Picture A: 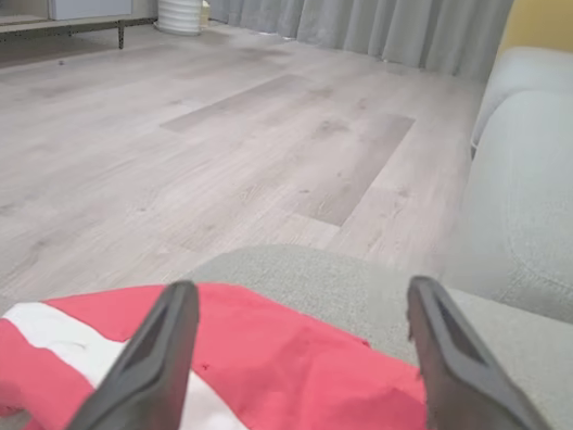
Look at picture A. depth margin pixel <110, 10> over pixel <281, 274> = 2.1 meters
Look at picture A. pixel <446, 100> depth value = 2.8 meters
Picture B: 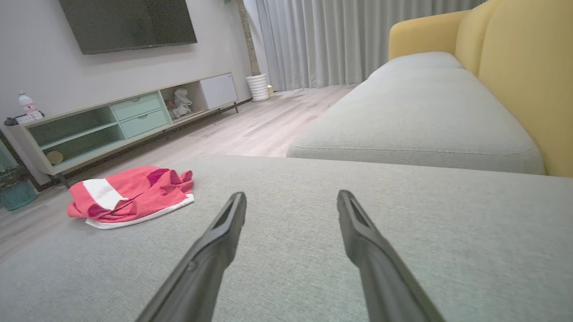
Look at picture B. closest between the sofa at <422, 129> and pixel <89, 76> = the sofa at <422, 129>
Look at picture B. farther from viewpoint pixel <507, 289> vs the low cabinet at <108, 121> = the low cabinet at <108, 121>
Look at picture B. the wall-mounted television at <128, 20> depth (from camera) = 2.1 meters
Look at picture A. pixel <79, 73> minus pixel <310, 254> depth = 1.7 meters
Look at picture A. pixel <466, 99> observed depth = 2.9 meters
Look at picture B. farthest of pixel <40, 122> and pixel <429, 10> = pixel <429, 10>
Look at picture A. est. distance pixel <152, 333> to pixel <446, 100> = 2.9 meters
